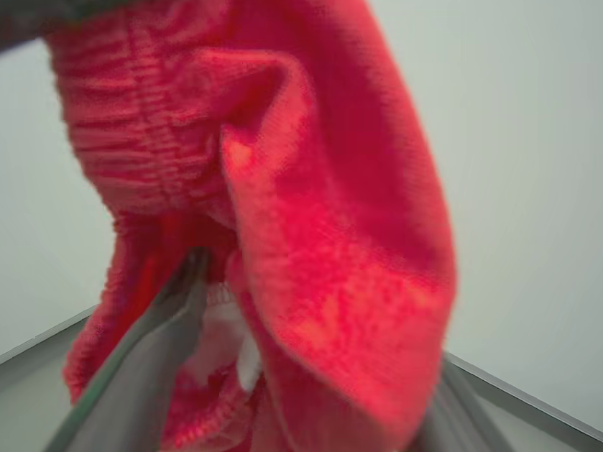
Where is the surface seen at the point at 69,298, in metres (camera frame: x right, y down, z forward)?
(-0.425, 0.134, 0.604)

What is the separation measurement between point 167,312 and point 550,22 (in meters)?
0.558

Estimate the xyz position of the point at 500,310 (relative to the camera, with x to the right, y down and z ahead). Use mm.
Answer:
(321, 138, 602)

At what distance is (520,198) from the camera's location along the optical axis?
532 millimetres

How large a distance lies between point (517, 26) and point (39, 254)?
2.474 feet

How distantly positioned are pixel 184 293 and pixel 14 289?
611 millimetres

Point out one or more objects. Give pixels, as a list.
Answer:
- red cloth [309, 223]

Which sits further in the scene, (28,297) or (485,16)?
(28,297)

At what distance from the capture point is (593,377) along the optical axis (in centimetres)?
56.0

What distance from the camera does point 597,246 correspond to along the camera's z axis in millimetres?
503

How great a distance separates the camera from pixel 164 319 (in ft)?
0.257

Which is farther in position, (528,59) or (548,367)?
(548,367)

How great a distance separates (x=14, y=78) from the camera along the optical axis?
41.9cm

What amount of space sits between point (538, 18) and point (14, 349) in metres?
0.922

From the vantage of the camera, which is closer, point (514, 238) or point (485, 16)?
point (485, 16)

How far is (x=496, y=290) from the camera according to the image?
594mm

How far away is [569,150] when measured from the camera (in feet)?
1.582

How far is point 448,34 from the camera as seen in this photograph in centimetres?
50.2
